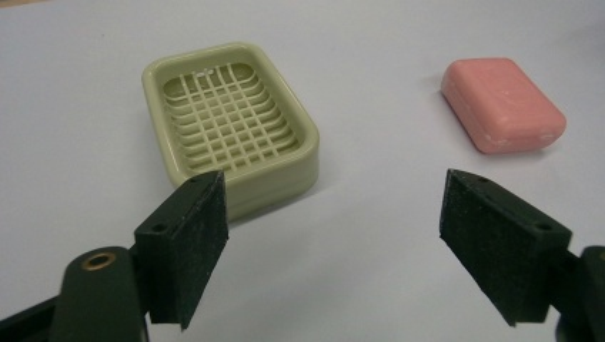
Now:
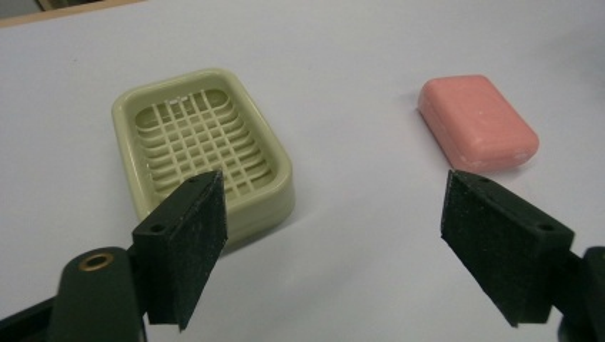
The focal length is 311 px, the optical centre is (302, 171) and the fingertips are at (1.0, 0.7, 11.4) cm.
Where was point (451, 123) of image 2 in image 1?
[476, 102]
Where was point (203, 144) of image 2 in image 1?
[229, 115]
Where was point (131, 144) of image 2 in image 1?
[162, 111]
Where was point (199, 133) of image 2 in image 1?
[225, 104]
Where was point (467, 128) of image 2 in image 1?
[492, 107]
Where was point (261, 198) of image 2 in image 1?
[285, 164]
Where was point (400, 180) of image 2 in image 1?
[422, 157]
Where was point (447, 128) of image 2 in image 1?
[471, 107]
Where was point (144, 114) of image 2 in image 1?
[172, 85]
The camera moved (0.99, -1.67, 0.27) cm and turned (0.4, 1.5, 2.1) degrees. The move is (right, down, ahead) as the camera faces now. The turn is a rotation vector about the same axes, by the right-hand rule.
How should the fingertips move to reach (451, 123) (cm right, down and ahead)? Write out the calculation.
In image 1: (476, 102)
Lens distortion: small
Without the rotation = (476, 102) rotated by (-0.4, -1.5, -2.1) degrees = (463, 99)
Disparity in y = 99 - 123 = -24 px
Pixels from centre = 99 - 171 = -72 px
Depth = (focal length * move down - pixels from centre * move ahead) / disparity = (311 * (-1.67) - (-72) * 0.27) / (-24) = (-519.37 - (-19.44)) / (-24) = -499.93 / (-24) = 20.8 cm
Right of the camera = (x - centre x) * depth / focal length = (451 - 302) * 20.8 / 311 = 10.0 cm
Down from the camera = (y - centre y) * depth / focal length = (123 - 171) * 20.8 / 311 = -3.2 cm
From the fingertips = (right, down, depth) - fingertips = (10.0, -3.2, 20.8) - (1.0, 0.7, 11.4) = (9.0, -3.9, 9.4) cm
Is that point where the fingertips would close? no
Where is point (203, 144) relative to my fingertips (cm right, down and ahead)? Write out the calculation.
In image 1: (229, 115)
Lens distortion: small
Without the rotation = (229, 115) rotated by (-0.4, -1.5, -2.1) degrees = (218, 120)
Disparity in y = 120 - 144 = -24 px
Pixels from centre = 120 - 171 = -51 px
Depth = (focal length * move down - pixels from centre * move ahead) / disparity = (311 * (-1.67) - (-51) * 0.27) / (-24) = (-519.37 - (-13.77)) / (-24) = -505.6 / (-24) = 21.1 cm
Right of the camera = (x - centre x) * depth / focal length = (203 - 302) * 21.1 / 311 = -6.7 cm
Down from the camera = (y - centre y) * depth / focal length = (144 - 171) * 21.1 / 311 = -1.8 cm
From the fingertips = (right, down, depth) - fingertips = (-6.7, -1.8, 21.1) - (1.0, 0.7, 11.4) = (-7.7, -2.5, 9.7) cm
Is that point where the fingertips would close? no
